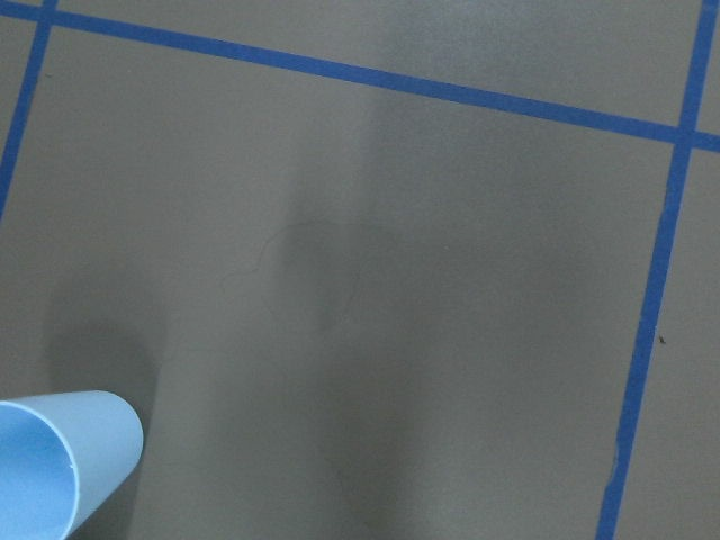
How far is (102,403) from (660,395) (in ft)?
1.036

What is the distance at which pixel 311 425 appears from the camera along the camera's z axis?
0.308m

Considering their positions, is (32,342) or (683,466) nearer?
(683,466)

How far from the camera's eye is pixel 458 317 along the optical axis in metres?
0.306

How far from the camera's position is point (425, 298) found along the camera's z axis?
30.7 cm

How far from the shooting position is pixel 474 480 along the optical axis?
0.985ft

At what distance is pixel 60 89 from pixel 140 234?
108 mm

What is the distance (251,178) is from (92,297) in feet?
0.404

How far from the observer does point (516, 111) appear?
308 mm

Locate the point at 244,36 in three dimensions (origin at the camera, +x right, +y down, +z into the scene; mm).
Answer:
(-72, -144, 322)

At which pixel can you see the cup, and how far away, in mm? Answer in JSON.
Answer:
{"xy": [56, 466], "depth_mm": 301}

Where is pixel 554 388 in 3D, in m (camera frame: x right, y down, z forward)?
(0.112, 0.070, 0.300)

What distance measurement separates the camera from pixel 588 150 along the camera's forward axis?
12.00 inches

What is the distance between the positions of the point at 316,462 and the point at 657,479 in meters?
0.195

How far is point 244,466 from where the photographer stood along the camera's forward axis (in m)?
0.309

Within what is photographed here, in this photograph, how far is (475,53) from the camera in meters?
0.312
